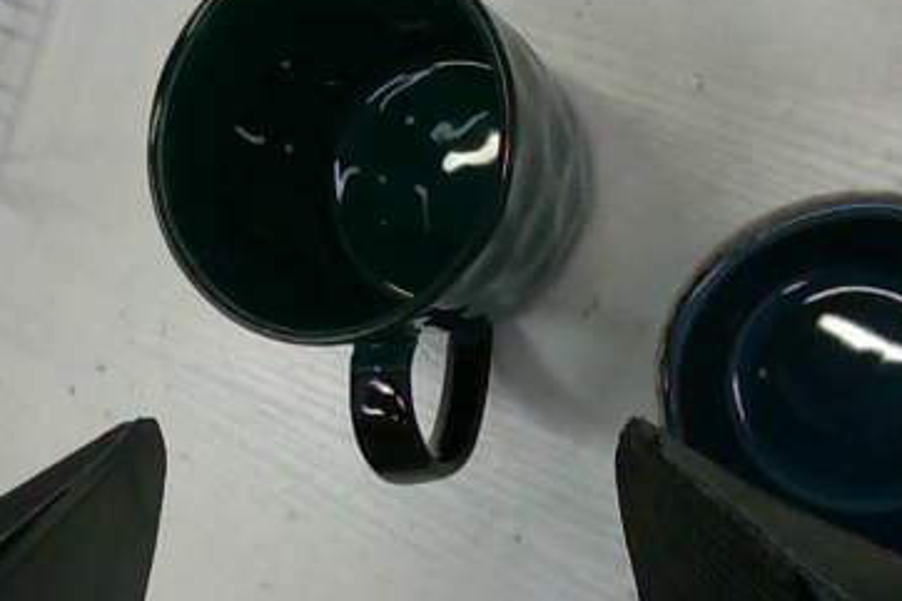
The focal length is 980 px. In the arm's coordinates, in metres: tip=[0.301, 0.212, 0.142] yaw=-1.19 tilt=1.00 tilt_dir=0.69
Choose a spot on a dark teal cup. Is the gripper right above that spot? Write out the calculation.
Dark teal cup: at (365, 158)
Spot straight below the gripper: (595, 387)
Gap right in the picture ≈ -0.064 m
Gap up in the picture ≈ 0.066 m
Picture right, in the arm's axes = (cos(yaw), sin(yaw)) = (cos(-1.19), sin(-1.19)) = (0.372, -0.928)
Picture up, in the arm's axes = (-sin(yaw), cos(yaw)) = (0.928, 0.372)
Move = gap right × picture right + gap up × picture up = -0.064 × (0.372, -0.928) + 0.066 × (0.928, 0.372) = (0.037, 0.084) m
Target = tip + move = (0.301, 0.212) + (0.037, 0.084) = (0.338, 0.296) m
Distance to move = √(0.037² + 0.084²) = 0.092 m
Lined up (within 0.02 m)? 0.092 ≥ 0.02, so no
